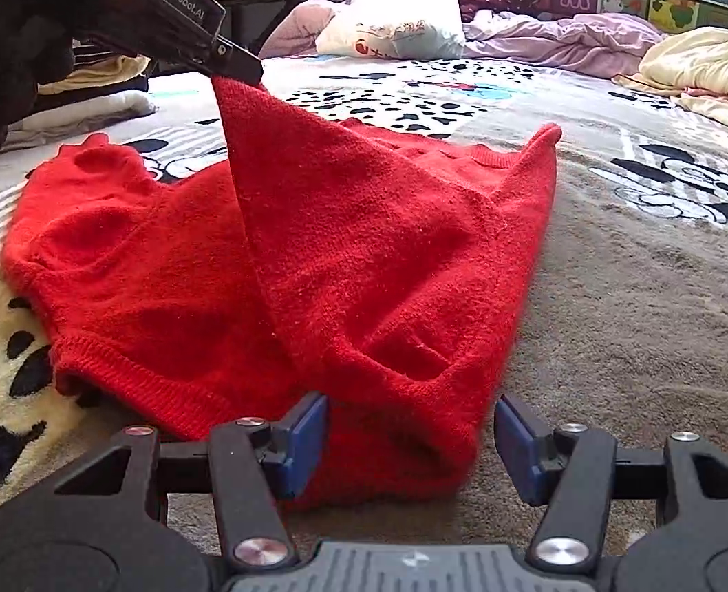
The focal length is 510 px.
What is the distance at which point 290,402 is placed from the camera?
0.182 metres

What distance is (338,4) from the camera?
1.339m

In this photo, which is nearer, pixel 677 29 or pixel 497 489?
pixel 497 489

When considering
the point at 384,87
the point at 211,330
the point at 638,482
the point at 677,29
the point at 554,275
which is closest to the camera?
the point at 638,482

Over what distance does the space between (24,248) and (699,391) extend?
361mm

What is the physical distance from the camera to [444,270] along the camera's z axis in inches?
7.42

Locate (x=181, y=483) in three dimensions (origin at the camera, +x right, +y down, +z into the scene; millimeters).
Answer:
(-35, 36, 89)

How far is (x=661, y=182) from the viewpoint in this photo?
40.6 cm

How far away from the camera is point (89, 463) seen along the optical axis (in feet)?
0.252

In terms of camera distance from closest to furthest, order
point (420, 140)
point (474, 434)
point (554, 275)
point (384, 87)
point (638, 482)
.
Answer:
point (638, 482) < point (474, 434) < point (554, 275) < point (420, 140) < point (384, 87)

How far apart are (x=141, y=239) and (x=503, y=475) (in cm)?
23.4

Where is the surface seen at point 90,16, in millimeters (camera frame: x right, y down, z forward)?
(-112, -109, 161)

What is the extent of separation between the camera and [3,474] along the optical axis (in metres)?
0.154

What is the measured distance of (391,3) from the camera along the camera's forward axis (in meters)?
1.124

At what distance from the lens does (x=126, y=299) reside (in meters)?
0.230

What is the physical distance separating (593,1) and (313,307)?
1.778 meters

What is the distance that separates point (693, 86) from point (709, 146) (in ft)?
1.541

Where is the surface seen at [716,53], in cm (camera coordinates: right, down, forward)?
(71.8, -50.3, 78.6)

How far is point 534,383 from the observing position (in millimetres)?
193

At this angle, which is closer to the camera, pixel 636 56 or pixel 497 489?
pixel 497 489

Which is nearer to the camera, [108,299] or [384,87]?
[108,299]

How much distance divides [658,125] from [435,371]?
0.701m

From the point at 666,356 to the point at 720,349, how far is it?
34 mm
